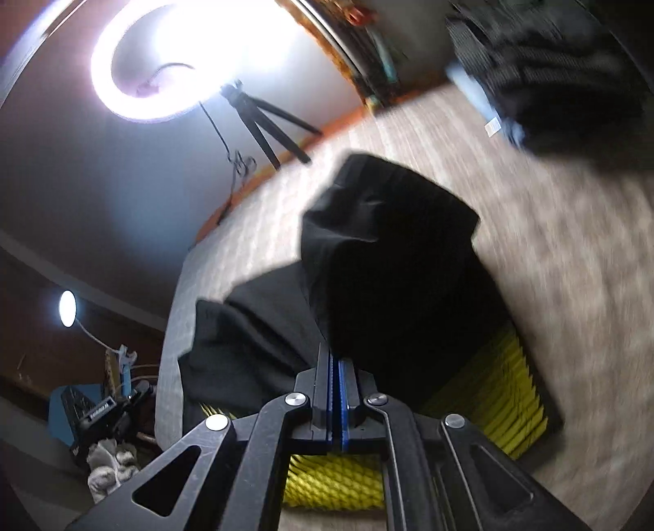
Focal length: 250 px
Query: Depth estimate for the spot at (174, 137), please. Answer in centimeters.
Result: 41.2
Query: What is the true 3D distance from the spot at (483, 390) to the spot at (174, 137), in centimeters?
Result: 65.4
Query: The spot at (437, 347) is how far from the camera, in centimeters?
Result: 14.4
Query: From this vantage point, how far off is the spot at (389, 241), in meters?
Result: 0.111
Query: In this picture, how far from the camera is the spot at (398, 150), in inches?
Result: 10.2
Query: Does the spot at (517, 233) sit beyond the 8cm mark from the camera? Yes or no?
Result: Yes
